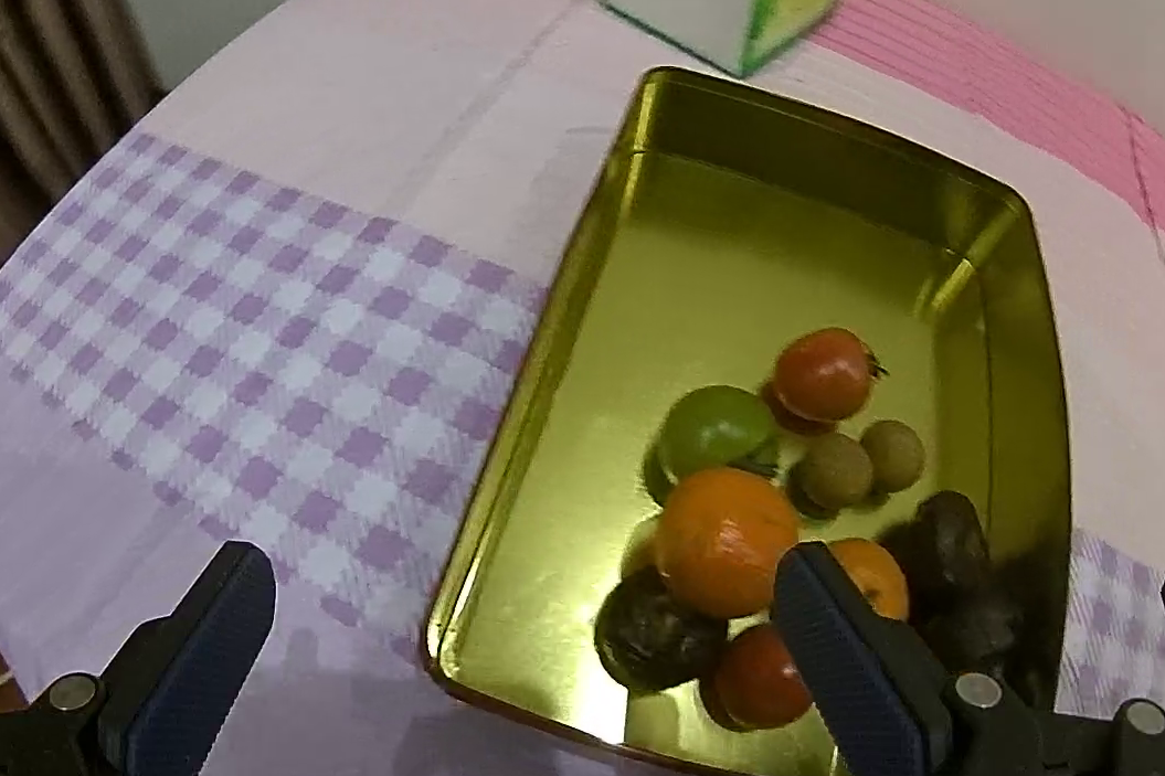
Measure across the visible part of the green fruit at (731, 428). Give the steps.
Actual size: about 3.5 cm
Edge pixels: (659, 438), (774, 423)
Size in pixels = sqrt((774 - 659)^2 + (438 - 423)^2) = 116 px
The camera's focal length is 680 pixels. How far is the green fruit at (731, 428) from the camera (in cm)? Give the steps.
Depth = focal length * actual size / size in pixels = 680 * 3.5 / 116 = 20.5 cm
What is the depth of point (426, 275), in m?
0.26
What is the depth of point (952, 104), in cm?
33.5
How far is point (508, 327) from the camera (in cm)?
24.5
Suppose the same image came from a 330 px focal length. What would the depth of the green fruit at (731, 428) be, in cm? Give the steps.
Depth = focal length * actual size / size in pixels = 330 * 3.5 / 116 = 10.0 cm
